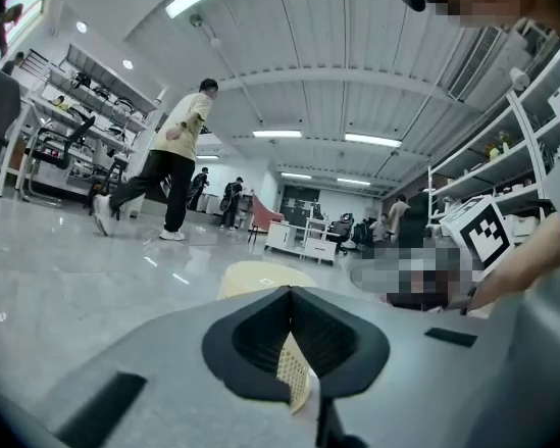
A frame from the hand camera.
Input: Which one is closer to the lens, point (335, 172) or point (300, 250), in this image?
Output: Point (300, 250)
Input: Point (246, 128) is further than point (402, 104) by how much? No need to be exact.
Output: 7 ft
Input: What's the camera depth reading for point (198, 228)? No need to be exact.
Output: 9 ft
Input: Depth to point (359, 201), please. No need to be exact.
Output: 18 ft
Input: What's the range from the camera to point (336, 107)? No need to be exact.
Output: 8 ft
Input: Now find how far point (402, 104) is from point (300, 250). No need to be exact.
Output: 10 ft
